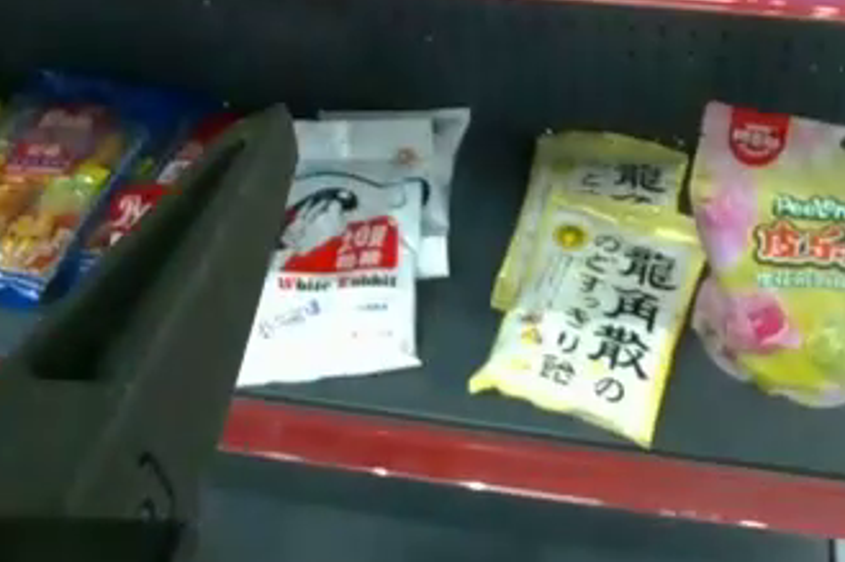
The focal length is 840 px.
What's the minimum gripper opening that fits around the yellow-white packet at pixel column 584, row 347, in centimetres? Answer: 11.9cm
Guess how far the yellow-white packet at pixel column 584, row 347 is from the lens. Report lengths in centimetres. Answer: 59.9cm
